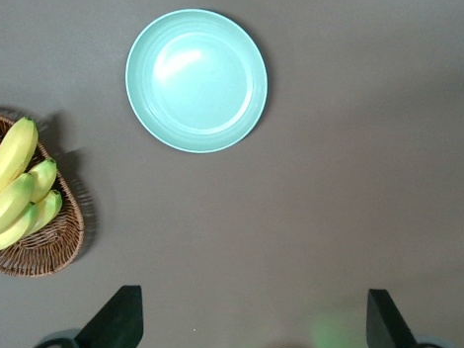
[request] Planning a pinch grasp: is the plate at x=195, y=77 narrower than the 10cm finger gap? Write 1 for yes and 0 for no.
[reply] 0
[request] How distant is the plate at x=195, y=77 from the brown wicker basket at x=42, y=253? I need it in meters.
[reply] The distance is about 0.393m.
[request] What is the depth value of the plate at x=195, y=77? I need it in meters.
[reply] Roughly 0.554m.
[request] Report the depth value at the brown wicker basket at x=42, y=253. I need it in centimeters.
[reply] 63.0cm from the camera.
